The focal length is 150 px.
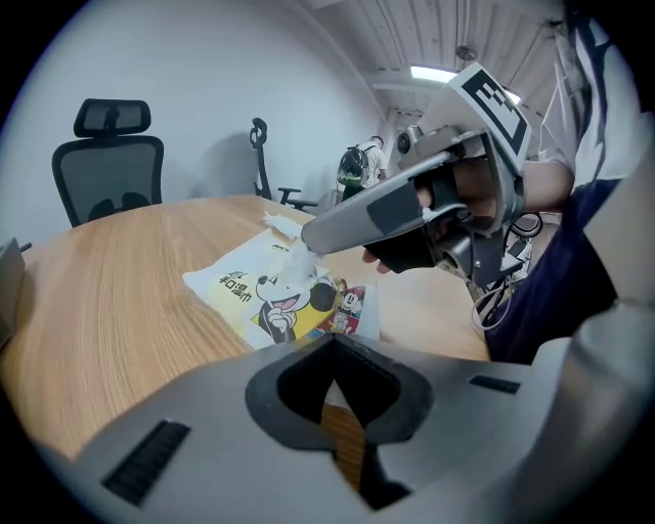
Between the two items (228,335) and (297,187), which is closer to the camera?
(228,335)

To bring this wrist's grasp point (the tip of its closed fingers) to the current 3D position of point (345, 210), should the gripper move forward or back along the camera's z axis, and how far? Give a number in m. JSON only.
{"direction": "back", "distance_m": 0.026}

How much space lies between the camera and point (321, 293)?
0.116m

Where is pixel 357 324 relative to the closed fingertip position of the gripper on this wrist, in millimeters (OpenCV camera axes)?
(16, -1, 10)

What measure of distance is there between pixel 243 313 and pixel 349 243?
0.092 meters

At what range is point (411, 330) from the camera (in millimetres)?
153

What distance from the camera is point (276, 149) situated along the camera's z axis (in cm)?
135.5

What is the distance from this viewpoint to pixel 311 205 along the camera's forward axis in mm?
1180

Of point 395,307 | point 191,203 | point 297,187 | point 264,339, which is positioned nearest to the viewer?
point 264,339

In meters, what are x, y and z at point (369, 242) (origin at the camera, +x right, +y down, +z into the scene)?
(0.024, -0.011, 0.087)

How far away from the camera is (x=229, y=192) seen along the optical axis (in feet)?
3.830

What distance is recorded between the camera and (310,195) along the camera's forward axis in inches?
83.38

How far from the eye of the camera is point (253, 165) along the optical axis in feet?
4.049

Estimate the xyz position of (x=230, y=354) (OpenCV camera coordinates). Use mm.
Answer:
(-72, 69, 92)

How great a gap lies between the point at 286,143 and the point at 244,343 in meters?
1.902

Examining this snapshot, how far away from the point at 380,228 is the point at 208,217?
0.388m

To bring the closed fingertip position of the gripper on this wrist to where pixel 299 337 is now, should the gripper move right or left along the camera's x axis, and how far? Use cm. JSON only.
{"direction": "left", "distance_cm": 2.8}

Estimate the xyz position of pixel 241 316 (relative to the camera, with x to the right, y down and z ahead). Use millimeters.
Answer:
(-65, 42, 102)

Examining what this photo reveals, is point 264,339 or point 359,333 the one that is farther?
point 359,333

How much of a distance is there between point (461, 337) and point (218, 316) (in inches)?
10.77

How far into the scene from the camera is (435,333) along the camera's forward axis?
0.153 m

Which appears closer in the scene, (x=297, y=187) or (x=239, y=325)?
(x=239, y=325)

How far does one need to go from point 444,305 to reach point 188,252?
39.4 cm

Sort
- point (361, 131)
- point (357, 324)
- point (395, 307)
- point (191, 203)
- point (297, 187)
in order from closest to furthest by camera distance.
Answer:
point (357, 324) → point (395, 307) → point (191, 203) → point (297, 187) → point (361, 131)

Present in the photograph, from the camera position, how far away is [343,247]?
0.095 metres

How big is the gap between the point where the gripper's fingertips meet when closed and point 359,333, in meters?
0.027

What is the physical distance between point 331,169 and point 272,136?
1175mm
